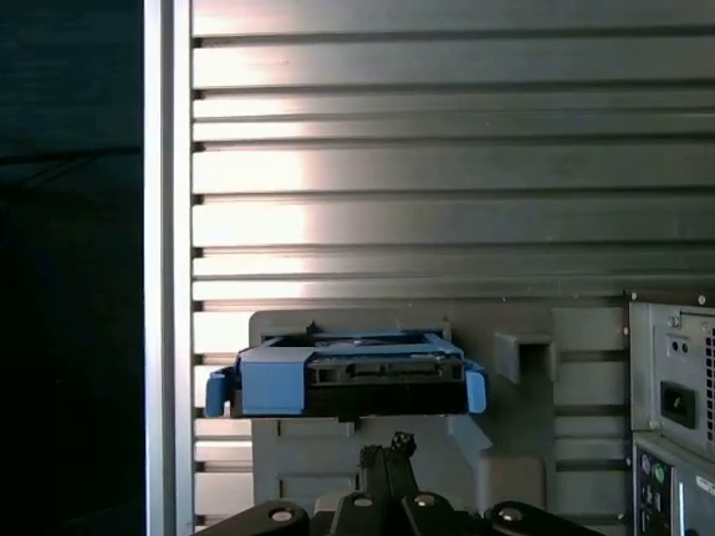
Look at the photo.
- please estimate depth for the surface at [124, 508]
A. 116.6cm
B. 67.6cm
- A
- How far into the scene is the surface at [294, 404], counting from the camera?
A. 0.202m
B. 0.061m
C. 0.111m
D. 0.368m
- A
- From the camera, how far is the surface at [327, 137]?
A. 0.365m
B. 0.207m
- A
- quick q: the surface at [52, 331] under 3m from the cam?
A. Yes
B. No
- A
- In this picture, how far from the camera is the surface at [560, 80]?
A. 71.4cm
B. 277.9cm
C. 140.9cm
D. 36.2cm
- D
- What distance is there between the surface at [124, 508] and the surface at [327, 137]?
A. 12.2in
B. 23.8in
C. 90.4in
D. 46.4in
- D
